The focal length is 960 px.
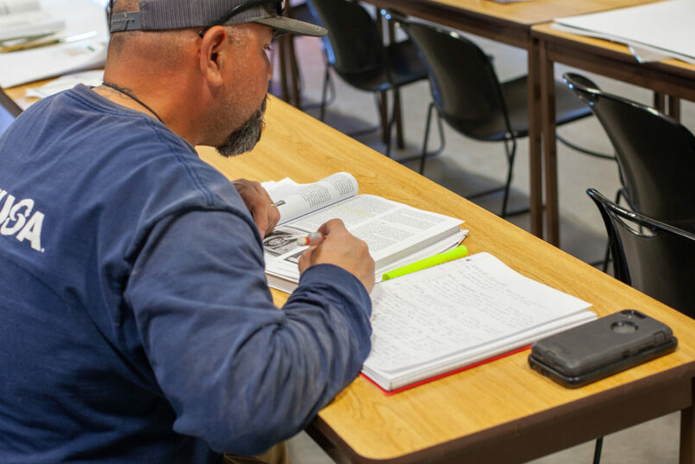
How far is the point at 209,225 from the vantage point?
1019mm

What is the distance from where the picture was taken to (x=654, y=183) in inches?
90.2

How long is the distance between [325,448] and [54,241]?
391 millimetres

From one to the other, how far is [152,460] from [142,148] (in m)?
0.39

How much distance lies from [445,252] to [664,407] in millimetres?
421

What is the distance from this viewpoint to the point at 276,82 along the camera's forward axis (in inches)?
218

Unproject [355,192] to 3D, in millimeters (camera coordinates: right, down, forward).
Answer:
(14, -70, 1710)

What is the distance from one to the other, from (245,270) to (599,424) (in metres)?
0.46

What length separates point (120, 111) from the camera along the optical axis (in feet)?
3.83

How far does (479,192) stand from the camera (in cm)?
378

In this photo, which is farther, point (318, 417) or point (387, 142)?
point (387, 142)

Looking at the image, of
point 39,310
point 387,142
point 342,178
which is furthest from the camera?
point 387,142

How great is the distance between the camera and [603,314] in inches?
49.4

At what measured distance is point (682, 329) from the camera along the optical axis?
1202 millimetres

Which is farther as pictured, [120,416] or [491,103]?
[491,103]

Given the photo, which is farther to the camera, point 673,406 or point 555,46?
point 555,46

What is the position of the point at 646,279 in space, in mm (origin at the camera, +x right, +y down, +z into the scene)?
(528, 84, 1686)

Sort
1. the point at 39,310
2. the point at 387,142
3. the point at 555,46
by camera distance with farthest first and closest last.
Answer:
the point at 387,142 → the point at 555,46 → the point at 39,310

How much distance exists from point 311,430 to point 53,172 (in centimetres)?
42

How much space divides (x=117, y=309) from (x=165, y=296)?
4.1 inches

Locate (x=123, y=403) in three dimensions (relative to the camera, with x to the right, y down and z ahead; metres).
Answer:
(-0.26, 0.20, 1.14)

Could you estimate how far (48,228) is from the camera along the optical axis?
1072 millimetres

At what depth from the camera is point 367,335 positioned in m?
1.17
